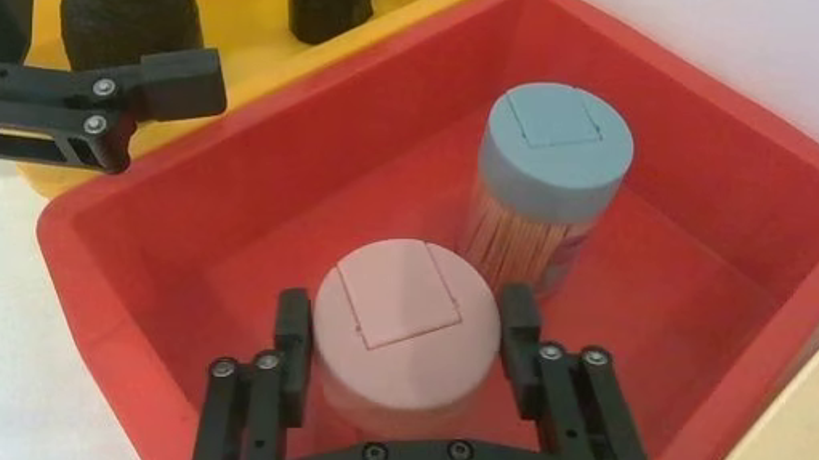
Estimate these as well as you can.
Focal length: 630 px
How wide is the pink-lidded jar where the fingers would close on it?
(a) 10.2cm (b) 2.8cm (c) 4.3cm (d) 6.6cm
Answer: (c)
